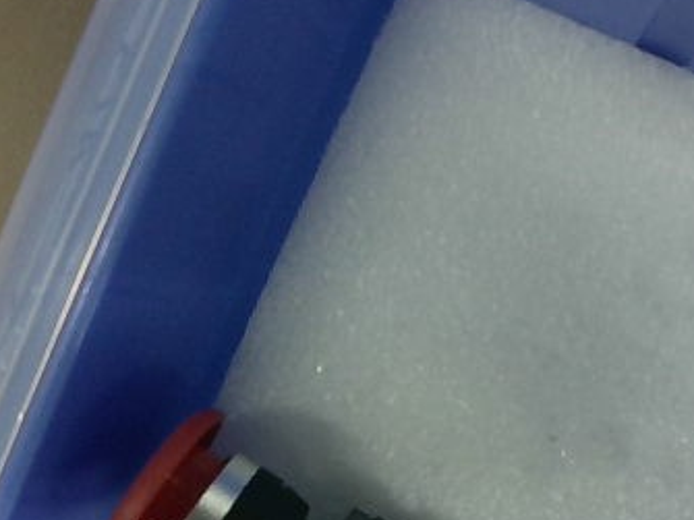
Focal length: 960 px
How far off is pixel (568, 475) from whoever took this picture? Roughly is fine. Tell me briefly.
I'd estimate 206 millimeters.

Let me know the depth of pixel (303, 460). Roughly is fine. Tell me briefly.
About 216 millimeters from the camera.

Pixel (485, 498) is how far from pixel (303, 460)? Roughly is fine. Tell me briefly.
Looks like 42 millimeters.

